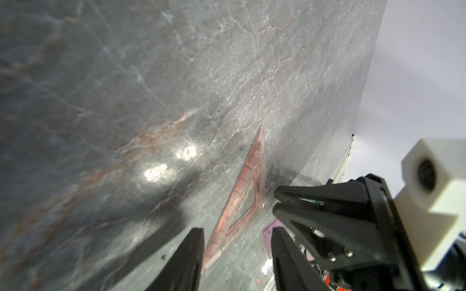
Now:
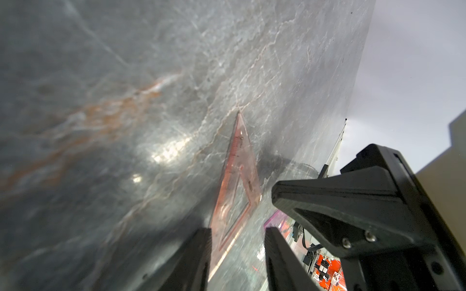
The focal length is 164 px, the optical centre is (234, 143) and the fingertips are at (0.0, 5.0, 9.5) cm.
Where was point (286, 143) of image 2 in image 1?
[285, 158]
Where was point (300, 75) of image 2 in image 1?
[298, 100]
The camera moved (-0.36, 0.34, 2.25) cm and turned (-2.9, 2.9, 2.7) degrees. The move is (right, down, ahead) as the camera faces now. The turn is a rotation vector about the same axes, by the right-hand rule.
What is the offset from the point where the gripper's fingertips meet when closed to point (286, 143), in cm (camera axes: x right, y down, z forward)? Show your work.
Match in image 1: (285, 158)
Lens distortion: small
With the camera's turn undone = (285, 158) rotated by (2.9, -2.9, -2.7) degrees = (276, 147)
Parallax in x = 276 - 286 = -10 px
Pixels from centre = 276 - 234 = 42 px
Depth = (focal length * move right - pixels from centre * move ahead) / parallax = (164 * (-0.36) - 42 * 2.25) / (-10) = (-59.04 - 94.5) / (-10) = -153.54 / (-10) = 15.4 cm
Right of the camera = (x - centre x) * depth / focal length = (286 - 234) * 15.4 / 164 = 4.9 cm
Down from the camera = (y - centre y) * depth / focal length = (143 - 143) * 15.4 / 164 = 0.0 cm
From the fingertips = (right, down, depth) - fingertips = (4.9, 0.0, 15.4) - (0.0, 5.0, 9.5) = (4.9, -5.0, 5.9) cm
Is that point where the fingertips would close? no
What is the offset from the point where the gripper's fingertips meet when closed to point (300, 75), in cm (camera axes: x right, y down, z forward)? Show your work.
Match in image 1: (298, 100)
Lens distortion: small, but non-square pixels can throw off triangulation
Depth: about 14.1 cm
Right of the camera: about 5.7 cm
Down from the camera: about -5.5 cm
From the fingertips = (right, down, depth) - fingertips = (5.7, -5.5, 14.1) - (0.0, 5.0, 9.5) = (5.7, -10.5, 4.6) cm
Is that point where the fingertips would close? no
